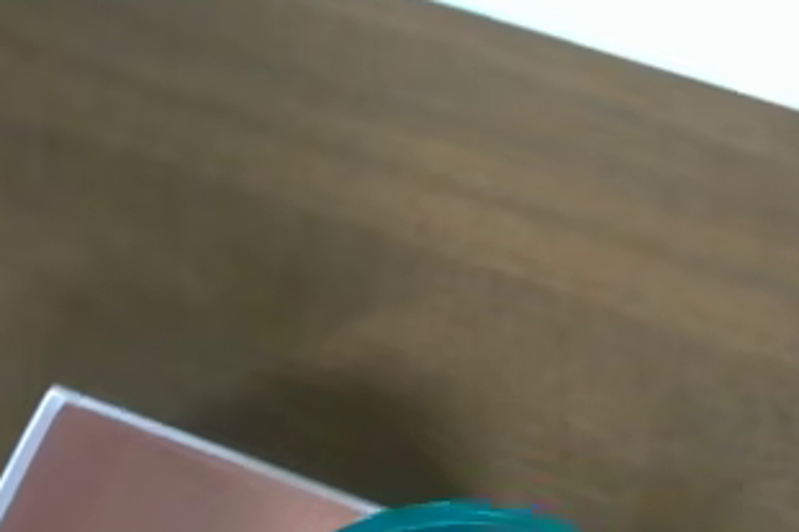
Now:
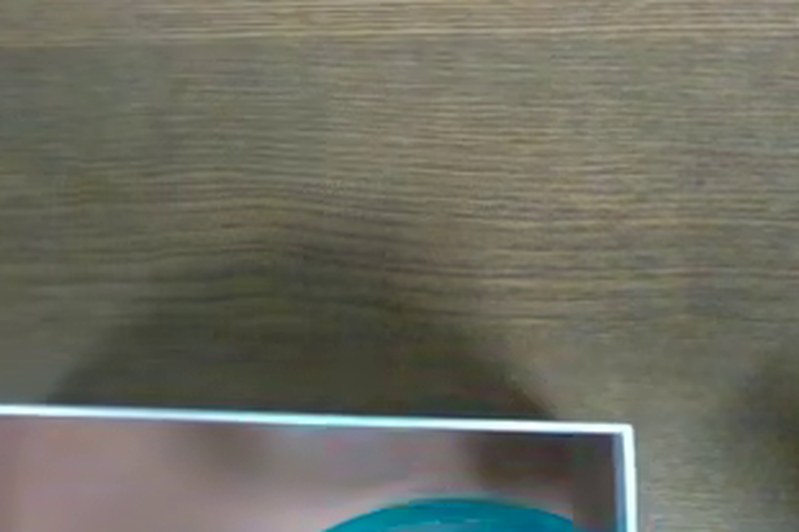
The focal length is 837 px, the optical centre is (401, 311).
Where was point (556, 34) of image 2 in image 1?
[599, 301]
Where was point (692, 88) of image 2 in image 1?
[685, 372]
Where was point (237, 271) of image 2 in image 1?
[316, 390]
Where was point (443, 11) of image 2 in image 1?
[524, 258]
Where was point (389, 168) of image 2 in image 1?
[450, 354]
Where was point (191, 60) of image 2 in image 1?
[334, 230]
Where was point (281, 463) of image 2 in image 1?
out of view
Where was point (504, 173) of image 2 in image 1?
[532, 387]
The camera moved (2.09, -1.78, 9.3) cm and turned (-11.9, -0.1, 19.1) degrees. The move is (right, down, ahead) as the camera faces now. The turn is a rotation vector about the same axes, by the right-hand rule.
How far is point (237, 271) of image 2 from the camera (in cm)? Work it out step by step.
Match in image 1: (316, 390)
Lens distortion: small
With the camera's turn undone = (316, 390) rotated by (11.9, 0.1, -19.1) degrees = (319, 242)
Shift in x = 319 - 237 = 82 px
Pixels from centre = 319 - 401 = -82 px
Depth = (focal length × move right - pixels from centre × move ahead) / shift = (837 × 2.09 - (-82) × 9.3) / 82 = (1749.33 - (-762.6)) / 82 = 2511.93 / 82 = 30.6 cm
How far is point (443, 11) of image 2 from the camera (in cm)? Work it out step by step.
Match in image 1: (524, 258)
Lens distortion: small
With the camera's turn undone = (524, 258) rotated by (11.9, 0.1, -19.1) degrees = (476, 42)
Shift in x = 476 - 443 = 33 px
Pixels from centre = 476 - 401 = 75 px
Depth = (focal length × move right - pixels from centre × move ahead) / shift = (837 × 2.09 - 75 × 9.3) / 33 = (1749.33 - 697.5) / 33 = 1051.83 / 33 = 31.9 cm
